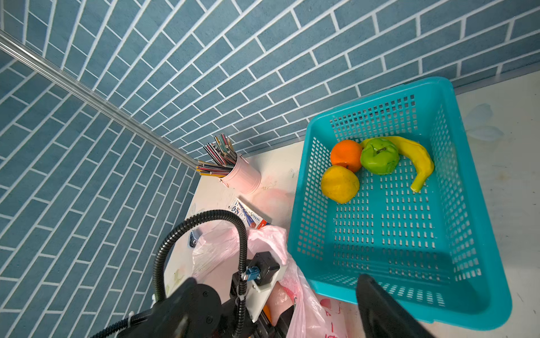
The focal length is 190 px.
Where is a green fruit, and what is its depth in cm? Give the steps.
Pixel: (379, 156)
Endpoints: (379, 174), (380, 137)
Span in pixels = sqrt((380 - 379)^2 + (174 - 137)^2) = 37 px
Actual span ≈ 7.0 cm
Depth = focal length * actual span / span in pixels = 190 * 7.0 / 37 = 35.9 cm
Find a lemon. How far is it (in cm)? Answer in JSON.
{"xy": [339, 183], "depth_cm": 38.3}
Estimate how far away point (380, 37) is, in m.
0.374
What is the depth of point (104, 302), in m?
0.627
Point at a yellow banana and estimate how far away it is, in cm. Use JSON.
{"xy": [417, 164], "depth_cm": 36.0}
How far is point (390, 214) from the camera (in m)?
0.372
